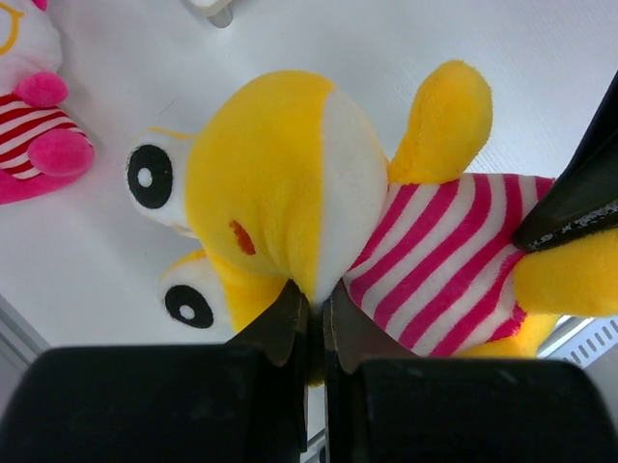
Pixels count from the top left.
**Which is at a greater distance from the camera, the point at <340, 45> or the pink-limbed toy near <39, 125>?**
It would be the point at <340, 45>.

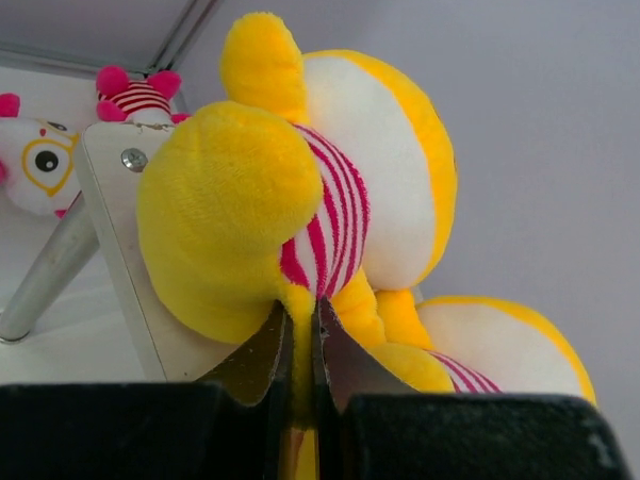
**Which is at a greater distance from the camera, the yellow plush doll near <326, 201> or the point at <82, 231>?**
It would be the point at <82, 231>.

